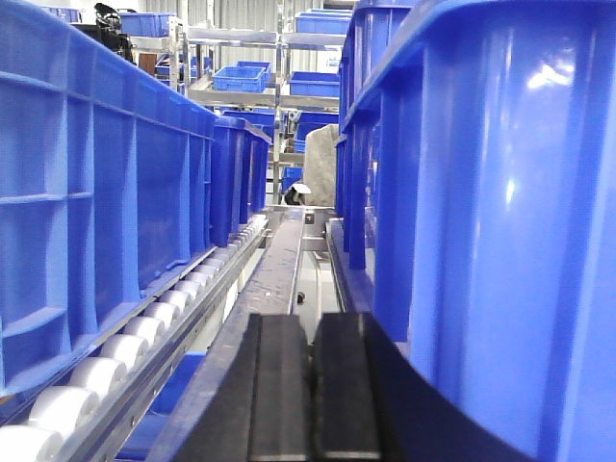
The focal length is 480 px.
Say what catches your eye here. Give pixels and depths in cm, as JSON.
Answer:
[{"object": "glossy blue crate wall", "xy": [510, 221], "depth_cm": 14.9}, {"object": "ribbed blue crate", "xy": [97, 192], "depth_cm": 28.5}]

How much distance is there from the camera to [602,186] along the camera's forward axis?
0.451ft

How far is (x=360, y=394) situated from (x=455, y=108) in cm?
10.9

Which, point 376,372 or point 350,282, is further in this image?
point 350,282

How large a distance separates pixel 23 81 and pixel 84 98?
44mm

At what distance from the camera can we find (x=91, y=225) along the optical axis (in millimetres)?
271

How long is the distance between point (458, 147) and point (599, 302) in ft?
0.208

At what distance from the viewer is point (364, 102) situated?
0.359 m

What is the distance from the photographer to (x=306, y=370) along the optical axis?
9.0cm

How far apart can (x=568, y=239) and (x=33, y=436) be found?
0.233 metres

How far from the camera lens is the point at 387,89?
0.844ft

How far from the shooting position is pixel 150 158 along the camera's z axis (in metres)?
0.374

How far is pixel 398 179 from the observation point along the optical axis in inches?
10.44

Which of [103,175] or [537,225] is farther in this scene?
[103,175]

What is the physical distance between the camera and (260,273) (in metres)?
0.466

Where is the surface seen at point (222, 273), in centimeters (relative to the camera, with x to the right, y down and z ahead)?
(-10.0, 7.0, 56.2)

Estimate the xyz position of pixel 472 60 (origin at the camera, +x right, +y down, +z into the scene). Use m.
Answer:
(0.051, -0.048, 0.149)

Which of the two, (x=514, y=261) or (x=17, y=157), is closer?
(x=514, y=261)
